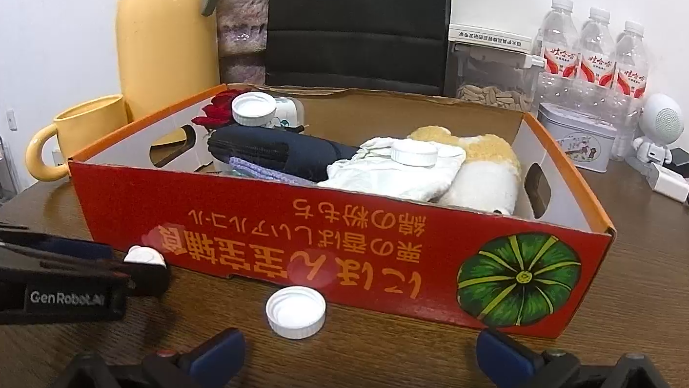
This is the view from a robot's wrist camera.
Query: For a person standing opposite the camera and facing it, which side of the cap seen at (x=296, y=308) is the yellow mug on from their point of view, right or left?
Result: Right
Query: Of the left or right border of the picture, which does the yellow mug sit nearer to?
Result: Left
Query: Someone named the side of the plush toy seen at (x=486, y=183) that the cap seen at (x=296, y=308) is on and got it right. Which side did they name, right or left?
Result: Left
